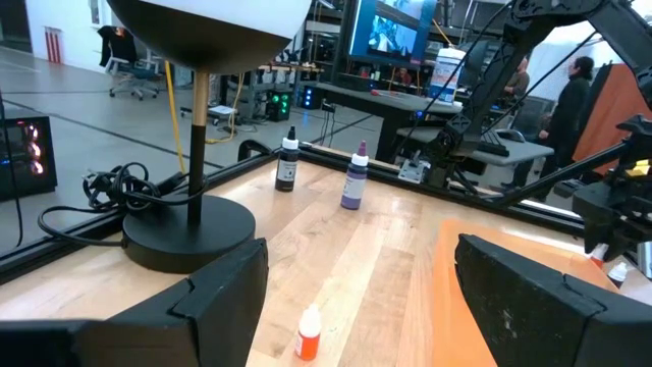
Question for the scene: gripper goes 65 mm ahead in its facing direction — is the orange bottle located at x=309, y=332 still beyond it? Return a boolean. True
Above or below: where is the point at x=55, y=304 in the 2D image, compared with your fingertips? Below
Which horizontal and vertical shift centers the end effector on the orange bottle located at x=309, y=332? Left: 27 mm, then down: 152 mm
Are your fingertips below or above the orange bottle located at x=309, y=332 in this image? Above
